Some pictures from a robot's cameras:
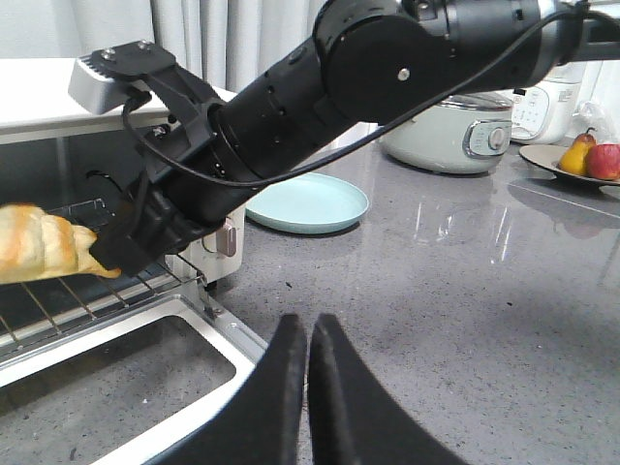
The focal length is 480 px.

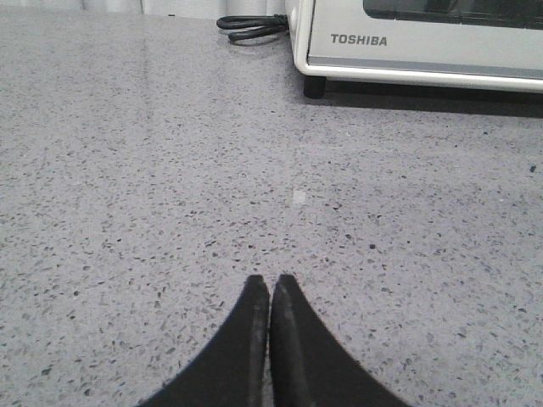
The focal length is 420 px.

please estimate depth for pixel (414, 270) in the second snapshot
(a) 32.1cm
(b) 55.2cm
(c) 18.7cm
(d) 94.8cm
c
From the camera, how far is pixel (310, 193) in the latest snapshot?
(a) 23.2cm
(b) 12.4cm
a
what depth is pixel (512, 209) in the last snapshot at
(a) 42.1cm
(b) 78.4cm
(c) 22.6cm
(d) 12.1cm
c
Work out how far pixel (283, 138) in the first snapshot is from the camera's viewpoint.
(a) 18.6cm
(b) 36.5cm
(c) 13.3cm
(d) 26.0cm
d
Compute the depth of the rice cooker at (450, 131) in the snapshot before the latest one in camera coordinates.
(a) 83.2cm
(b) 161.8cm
a
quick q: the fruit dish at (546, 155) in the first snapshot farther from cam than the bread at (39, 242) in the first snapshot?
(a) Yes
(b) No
a
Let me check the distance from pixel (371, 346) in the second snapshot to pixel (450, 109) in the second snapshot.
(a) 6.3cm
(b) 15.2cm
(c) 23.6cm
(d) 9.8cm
c
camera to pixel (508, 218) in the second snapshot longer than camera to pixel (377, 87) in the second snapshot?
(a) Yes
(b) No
b
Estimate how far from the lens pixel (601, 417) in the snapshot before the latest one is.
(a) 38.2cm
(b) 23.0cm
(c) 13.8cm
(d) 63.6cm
a
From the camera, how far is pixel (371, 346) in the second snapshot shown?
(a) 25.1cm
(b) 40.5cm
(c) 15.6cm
c
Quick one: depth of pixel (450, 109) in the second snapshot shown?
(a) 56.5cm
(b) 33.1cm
b
